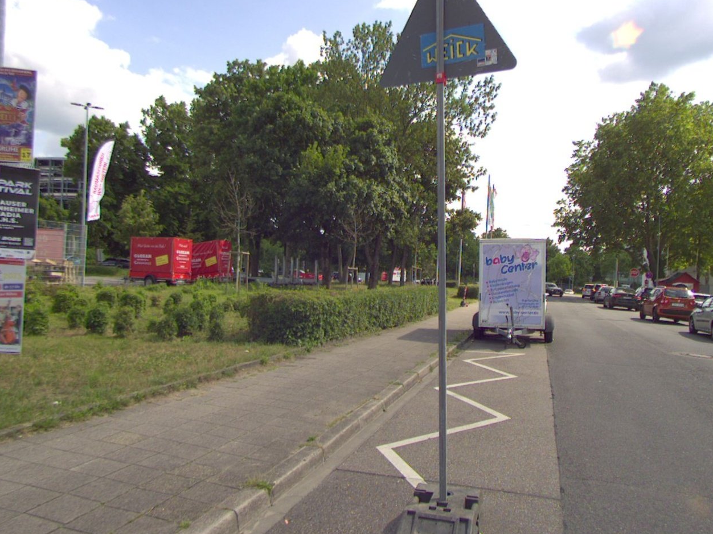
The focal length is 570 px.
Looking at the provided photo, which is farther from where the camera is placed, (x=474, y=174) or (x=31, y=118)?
(x=474, y=174)

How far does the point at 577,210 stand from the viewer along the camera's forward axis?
223ft

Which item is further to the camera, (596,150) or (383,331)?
(596,150)

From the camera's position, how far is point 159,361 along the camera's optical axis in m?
7.35

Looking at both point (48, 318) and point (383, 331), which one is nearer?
point (48, 318)

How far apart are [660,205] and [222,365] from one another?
211 ft

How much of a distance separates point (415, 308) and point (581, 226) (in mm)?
56175

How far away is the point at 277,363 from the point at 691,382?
6374 millimetres

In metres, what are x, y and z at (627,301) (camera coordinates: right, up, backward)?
(17.14, -2.13, -35.72)

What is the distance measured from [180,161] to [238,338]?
66716 millimetres

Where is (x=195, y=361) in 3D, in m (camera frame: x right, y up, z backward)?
(-2.19, -1.24, -7.66)

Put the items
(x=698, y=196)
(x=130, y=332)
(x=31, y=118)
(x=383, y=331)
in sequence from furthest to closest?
(x=698, y=196), (x=383, y=331), (x=130, y=332), (x=31, y=118)

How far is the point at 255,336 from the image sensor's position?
1029 centimetres

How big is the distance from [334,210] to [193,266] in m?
7.91

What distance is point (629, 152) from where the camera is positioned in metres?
54.1

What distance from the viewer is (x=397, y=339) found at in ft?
41.3

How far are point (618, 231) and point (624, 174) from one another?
5.74 metres

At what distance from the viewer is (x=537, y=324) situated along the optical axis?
529 inches

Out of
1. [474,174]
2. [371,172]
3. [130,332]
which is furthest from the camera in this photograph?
[474,174]

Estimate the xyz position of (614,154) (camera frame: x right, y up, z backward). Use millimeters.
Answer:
(25756, 10777, -56555)

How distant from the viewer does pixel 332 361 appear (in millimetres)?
8882

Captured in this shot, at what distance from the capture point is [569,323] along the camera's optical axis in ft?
66.8

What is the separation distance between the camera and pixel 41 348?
7985 millimetres
